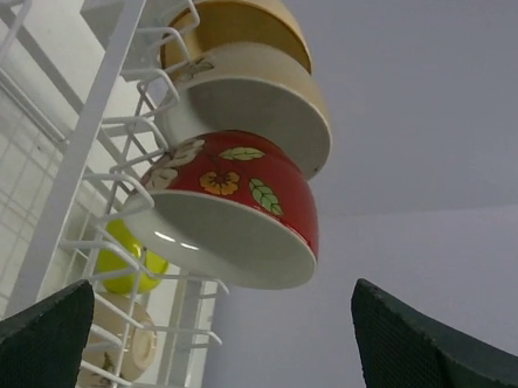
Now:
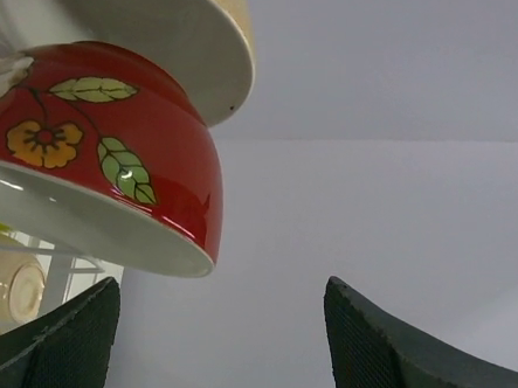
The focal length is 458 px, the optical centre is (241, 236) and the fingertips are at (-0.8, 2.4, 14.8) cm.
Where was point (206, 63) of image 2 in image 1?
[295, 140]
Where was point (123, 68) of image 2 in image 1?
[254, 142]
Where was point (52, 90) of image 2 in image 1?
[219, 155]
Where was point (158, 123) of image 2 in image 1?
[278, 171]
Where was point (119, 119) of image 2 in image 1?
[258, 169]
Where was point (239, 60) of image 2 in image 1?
[320, 135]
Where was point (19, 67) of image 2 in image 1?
[197, 145]
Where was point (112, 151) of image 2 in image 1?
[257, 185]
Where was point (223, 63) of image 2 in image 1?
[308, 138]
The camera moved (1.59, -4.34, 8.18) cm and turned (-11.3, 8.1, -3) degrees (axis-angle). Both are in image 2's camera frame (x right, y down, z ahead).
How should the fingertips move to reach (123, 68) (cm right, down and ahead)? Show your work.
Same point in image 1: (254, 142)
Lens distortion: small
With the camera's turn undone = (254, 142) rotated by (11.3, -8.1, 3) degrees = (195, 41)
Disparity in x = 195 − 123 = 72 px
Pixels from centre = 195 − 241 = -46 px
Depth = (focal length × move right − pixels from centre × move ahead) / disparity = (458 × 1.59 − (-46) × 8.18) / 72 = (728.22 − (-376.28)) / 72 = 1104.5 / 72 = 15.3 cm
Right of the camera = (x − centre x) × depth / focal length = (123 − 241) × 15.3 / 458 = -3.9 cm
Down from the camera = (y − centre y) × depth / focal length = (68 − 236) × 15.3 / 458 = -5.6 cm
From the fingertips = (right, down, depth) − fingertips = (-3.9, -5.6, 15.3) − (-0.8, 2.4, 14.8) = (-3.1, -8.0, 0.5) cm
Between the fingers? no
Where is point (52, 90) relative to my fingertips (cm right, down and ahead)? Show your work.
Same point in image 1: (219, 155)
Lens distortion: small
With the camera's turn undone = (219, 155) rotated by (11.3, -8.1, 3) degrees = (157, 52)
Disparity in x = 157 − 52 = 105 px
Pixels from centre = 157 − 241 = -84 px
Depth = (focal length × move right − pixels from centre × move ahead) / disparity = (458 × 1.59 − (-84) × 8.18) / 105 = (728.22 − (-687.12)) / 105 = 1415.34 / 105 = 13.5 cm
Right of the camera = (x − centre x) × depth / focal length = (52 − 241) × 13.5 / 458 = -5.6 cm
Down from the camera = (y − centre y) × depth / focal length = (90 − 236) × 13.5 / 458 = -4.3 cm
From the fingertips = (right, down, depth) − fingertips = (-5.6, -4.3, 13.5) − (-0.8, 2.4, 14.8) = (-4.8, -6.7, -1.3) cm
Between the fingers? no
